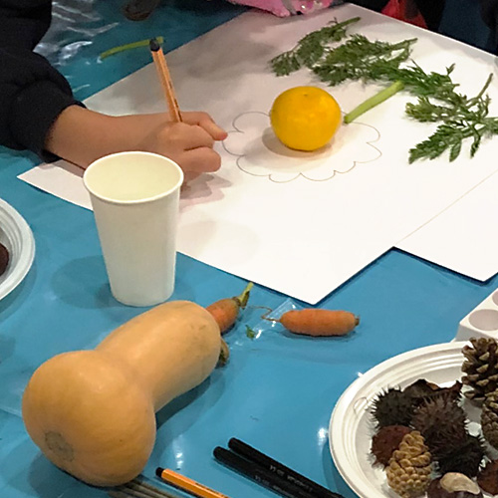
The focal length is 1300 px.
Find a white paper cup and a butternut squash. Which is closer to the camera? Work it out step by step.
White paper cup: at (136, 222), depth: about 116.9 cm
Butternut squash: at (118, 392), depth: about 102.8 cm
Compare the depths: 102.8 < 116.9
Closer: butternut squash
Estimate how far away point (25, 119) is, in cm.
145.4
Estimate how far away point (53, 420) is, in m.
1.02
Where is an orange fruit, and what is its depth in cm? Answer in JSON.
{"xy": [305, 118], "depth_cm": 145.0}
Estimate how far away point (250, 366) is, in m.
1.18
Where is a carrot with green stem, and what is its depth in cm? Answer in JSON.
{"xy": [319, 322], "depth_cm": 120.1}
